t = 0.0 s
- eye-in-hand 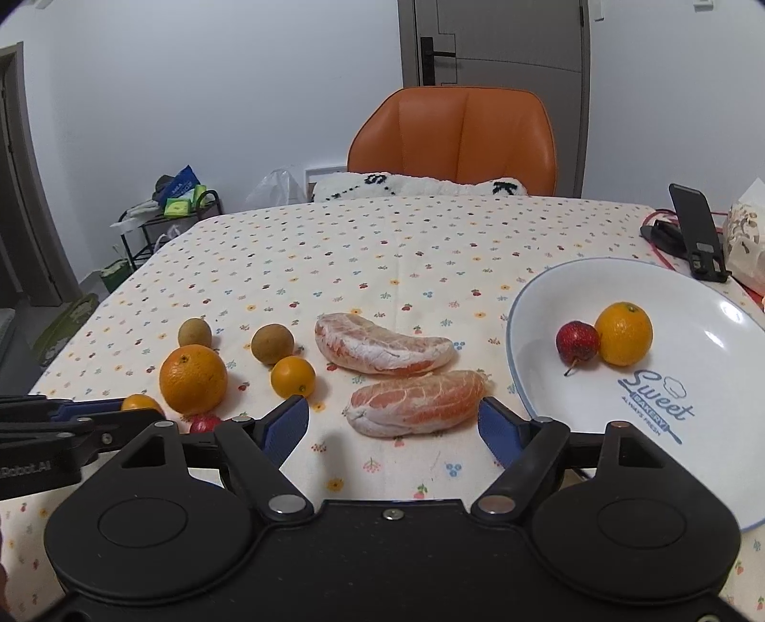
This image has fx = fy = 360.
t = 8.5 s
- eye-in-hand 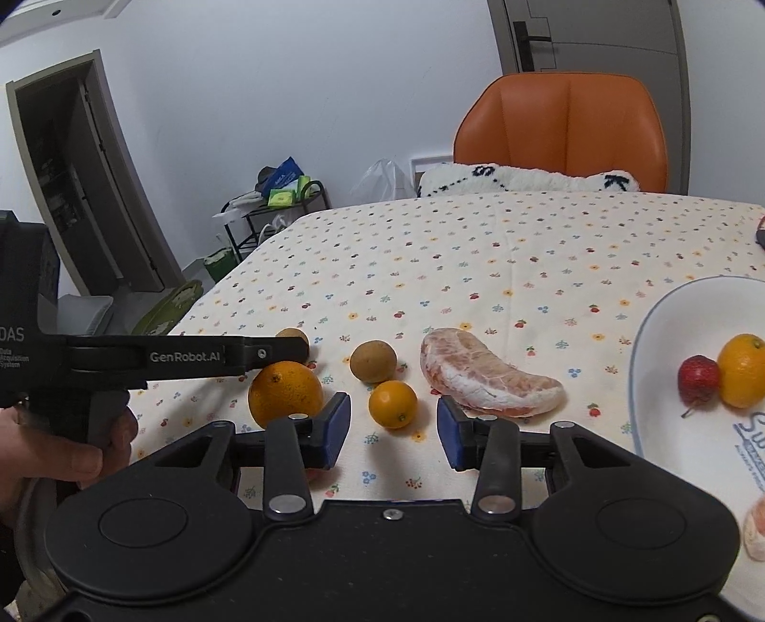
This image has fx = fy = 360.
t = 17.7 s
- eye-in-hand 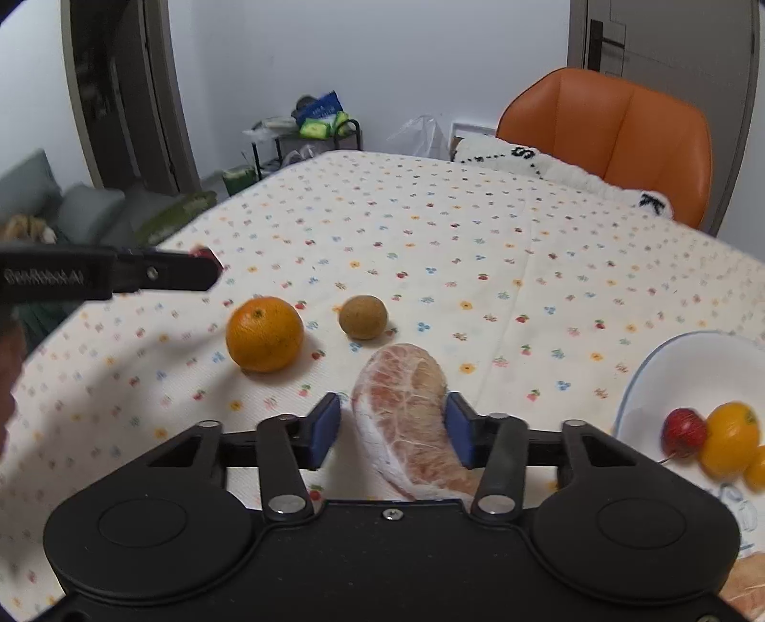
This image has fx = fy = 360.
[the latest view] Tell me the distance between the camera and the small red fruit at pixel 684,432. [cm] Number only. 11.9
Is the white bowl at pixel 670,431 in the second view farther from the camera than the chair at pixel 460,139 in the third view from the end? no
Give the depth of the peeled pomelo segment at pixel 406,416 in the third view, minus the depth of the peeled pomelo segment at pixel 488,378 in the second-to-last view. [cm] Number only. -5.4
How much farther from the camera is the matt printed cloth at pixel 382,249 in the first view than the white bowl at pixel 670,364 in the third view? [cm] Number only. 20.3
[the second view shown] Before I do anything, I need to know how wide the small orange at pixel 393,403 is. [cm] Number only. 2.6
